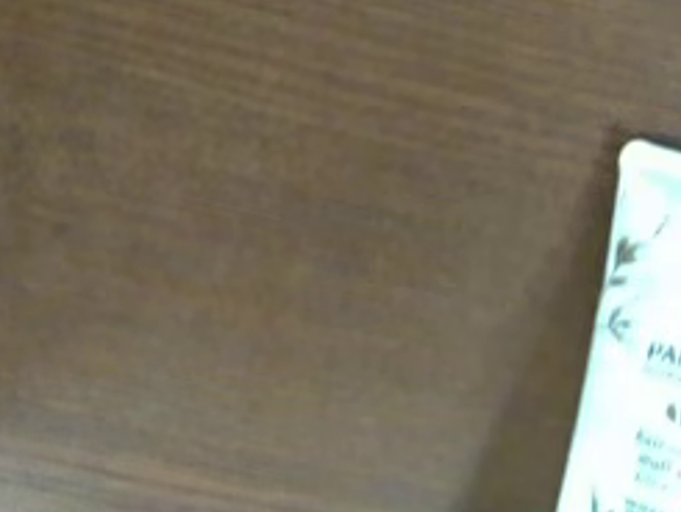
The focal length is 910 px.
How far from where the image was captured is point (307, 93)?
1.081 feet

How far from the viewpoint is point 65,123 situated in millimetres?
333

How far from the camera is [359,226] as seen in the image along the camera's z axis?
1.103 feet

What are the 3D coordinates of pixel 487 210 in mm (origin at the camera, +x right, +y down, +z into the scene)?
(53, -17, 334)

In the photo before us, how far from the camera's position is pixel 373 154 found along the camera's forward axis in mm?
332

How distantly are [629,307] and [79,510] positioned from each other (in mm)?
218

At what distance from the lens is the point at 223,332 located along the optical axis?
343 mm

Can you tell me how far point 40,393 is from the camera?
348 millimetres

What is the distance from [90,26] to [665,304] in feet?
0.737

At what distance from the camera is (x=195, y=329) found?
343 millimetres

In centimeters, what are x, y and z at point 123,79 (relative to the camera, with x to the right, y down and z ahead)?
(-8.1, -6.6, 33.0)

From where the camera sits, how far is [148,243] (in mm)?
339

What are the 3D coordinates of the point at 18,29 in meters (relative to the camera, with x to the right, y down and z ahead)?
(-0.122, -0.085, 0.328)

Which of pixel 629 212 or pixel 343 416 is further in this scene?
pixel 343 416

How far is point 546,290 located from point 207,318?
0.413ft

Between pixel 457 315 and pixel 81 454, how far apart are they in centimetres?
15.3

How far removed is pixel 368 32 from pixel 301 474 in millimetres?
167

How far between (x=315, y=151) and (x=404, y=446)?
0.115m

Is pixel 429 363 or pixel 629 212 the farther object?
pixel 429 363

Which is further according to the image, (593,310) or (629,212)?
(593,310)

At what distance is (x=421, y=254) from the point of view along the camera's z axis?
0.337 metres
